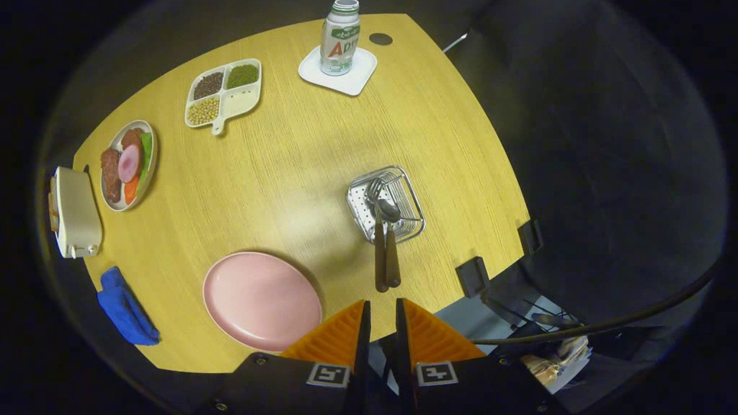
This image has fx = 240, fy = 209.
Question: Tell me the distance from the camera to the surface at (549, 158). (in inches)
Answer: 23.5

Question: Who is nearer to the camera, the surface at (313, 246) or the surface at (530, 123)?
Answer: surface at (313, 246)

Question: The surface at (267, 308) is how far from the surface at (313, 246)? (in inches)
Answer: 5.8

Question: At what distance from the camera does the surface at (278, 305) appear? (in inches)
Answer: 13.1

